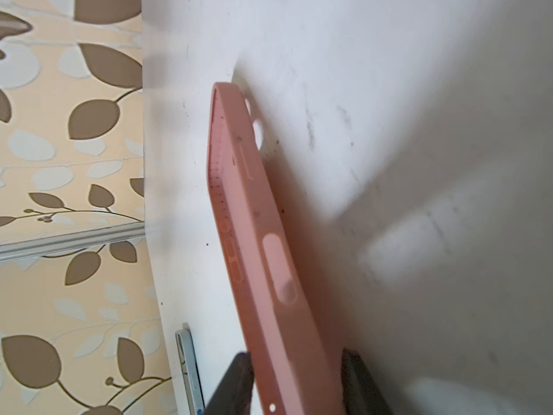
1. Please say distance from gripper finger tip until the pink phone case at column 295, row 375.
1.9 cm
